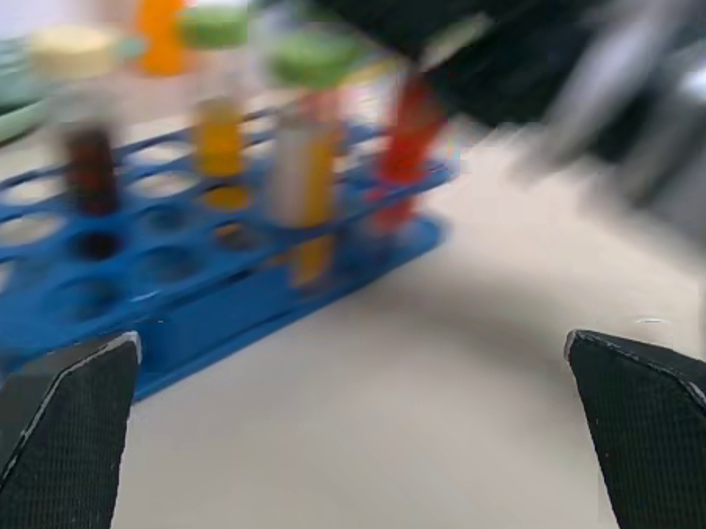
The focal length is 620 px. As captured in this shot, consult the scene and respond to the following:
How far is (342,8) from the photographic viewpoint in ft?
0.649

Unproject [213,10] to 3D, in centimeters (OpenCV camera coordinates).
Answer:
(-6.5, -11.7, 29.0)

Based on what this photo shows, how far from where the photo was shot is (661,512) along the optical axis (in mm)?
79

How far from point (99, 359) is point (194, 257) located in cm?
18.0

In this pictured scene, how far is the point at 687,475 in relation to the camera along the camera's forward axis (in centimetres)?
7.4

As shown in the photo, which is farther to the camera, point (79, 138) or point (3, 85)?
point (3, 85)

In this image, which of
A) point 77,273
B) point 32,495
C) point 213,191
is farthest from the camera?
point 213,191

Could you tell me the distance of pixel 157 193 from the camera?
31.4cm

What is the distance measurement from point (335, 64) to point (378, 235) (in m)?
0.115

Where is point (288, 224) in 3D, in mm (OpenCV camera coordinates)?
(-29, -18, 282)

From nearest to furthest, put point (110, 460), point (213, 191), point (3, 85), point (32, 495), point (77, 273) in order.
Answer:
1. point (32, 495)
2. point (110, 460)
3. point (77, 273)
4. point (213, 191)
5. point (3, 85)

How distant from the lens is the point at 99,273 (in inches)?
9.55

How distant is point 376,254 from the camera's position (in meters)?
0.337

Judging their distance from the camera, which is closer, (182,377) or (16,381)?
(16,381)

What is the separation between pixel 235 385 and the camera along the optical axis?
25.2 cm

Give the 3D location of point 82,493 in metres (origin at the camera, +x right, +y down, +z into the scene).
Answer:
(-0.033, 0.028, 0.073)

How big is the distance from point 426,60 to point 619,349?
0.426 ft

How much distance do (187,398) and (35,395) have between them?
18.3 cm

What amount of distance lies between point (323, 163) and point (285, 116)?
0.025 metres

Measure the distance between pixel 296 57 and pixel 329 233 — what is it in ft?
0.298

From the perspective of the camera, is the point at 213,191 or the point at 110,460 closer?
the point at 110,460

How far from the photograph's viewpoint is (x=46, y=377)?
71 mm

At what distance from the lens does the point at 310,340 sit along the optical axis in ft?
0.922
